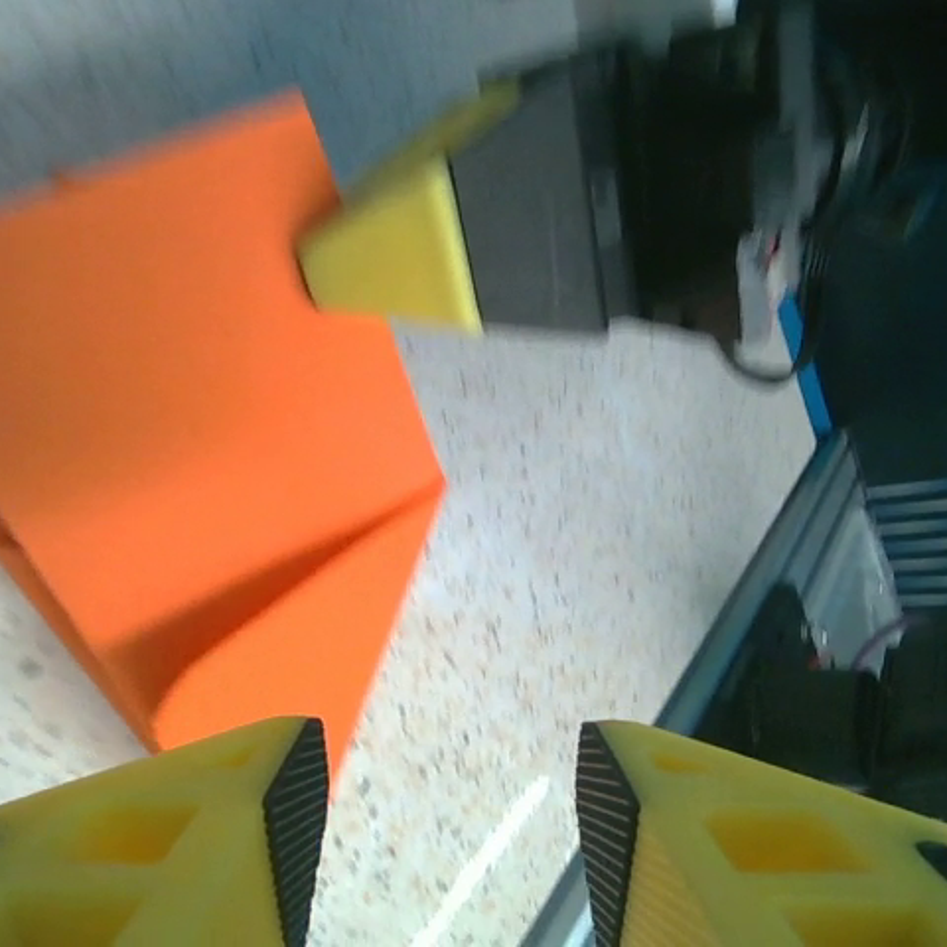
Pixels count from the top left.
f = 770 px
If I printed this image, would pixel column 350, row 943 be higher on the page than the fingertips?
No.
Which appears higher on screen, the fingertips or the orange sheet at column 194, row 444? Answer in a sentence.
The orange sheet at column 194, row 444 is higher in the photo.
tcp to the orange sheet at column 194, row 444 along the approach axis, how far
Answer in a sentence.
In the gripper's forward direction, the gap from the tips to the orange sheet at column 194, row 444 measures 0.082 meters.
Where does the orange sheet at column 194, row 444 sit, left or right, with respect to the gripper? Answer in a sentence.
The orange sheet at column 194, row 444 lies to the gripper's left.
